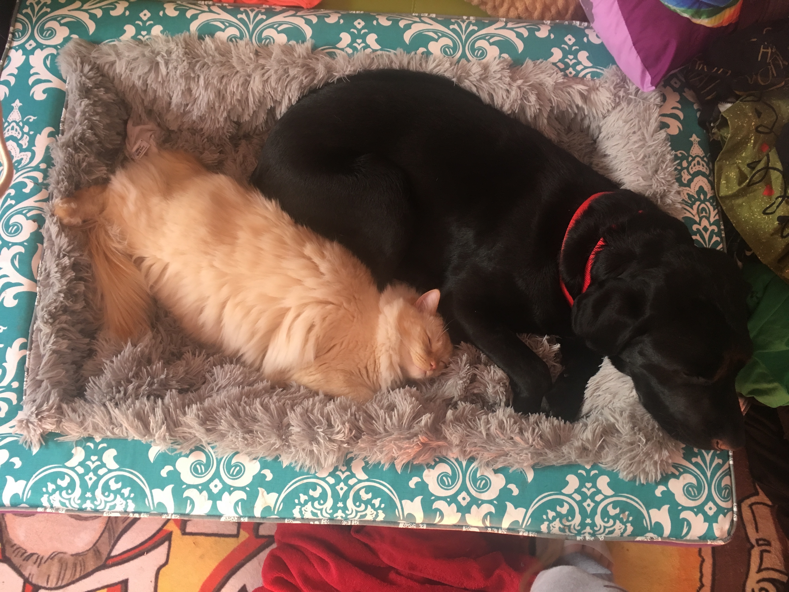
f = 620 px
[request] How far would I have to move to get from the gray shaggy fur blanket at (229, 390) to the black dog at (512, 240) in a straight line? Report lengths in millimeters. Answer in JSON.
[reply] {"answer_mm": 387}
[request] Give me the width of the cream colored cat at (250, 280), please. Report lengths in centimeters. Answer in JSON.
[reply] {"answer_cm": 18.6}
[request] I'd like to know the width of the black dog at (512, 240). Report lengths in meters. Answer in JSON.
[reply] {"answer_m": 0.265}
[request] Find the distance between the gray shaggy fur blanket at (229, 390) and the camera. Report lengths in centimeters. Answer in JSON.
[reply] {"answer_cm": 74.2}
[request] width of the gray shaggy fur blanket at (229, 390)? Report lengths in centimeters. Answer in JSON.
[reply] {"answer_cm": 50.2}
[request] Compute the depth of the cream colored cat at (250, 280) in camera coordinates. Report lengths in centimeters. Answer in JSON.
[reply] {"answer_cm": 76.4}
